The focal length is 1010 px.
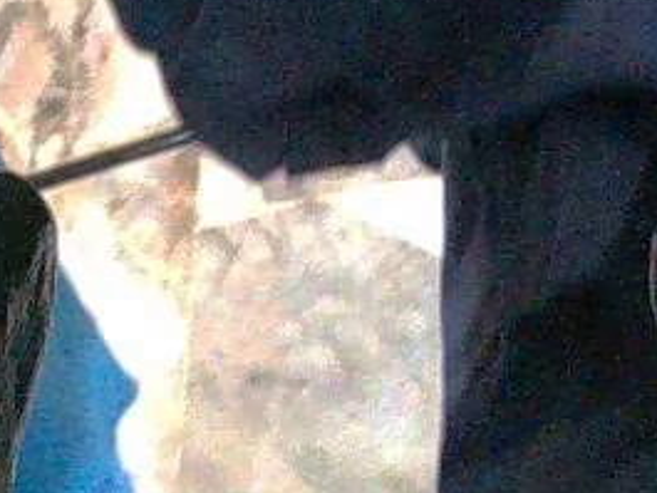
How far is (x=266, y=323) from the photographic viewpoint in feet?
2.660

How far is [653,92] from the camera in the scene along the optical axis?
106 mm

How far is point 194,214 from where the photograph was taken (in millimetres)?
856

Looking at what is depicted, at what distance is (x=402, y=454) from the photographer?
76.1cm

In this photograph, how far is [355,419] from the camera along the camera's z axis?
77.3 centimetres

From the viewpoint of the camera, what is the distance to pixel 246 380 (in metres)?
0.787

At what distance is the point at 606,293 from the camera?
12.3 centimetres

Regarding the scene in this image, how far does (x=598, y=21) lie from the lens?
0.104m

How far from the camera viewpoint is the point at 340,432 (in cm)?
76.8
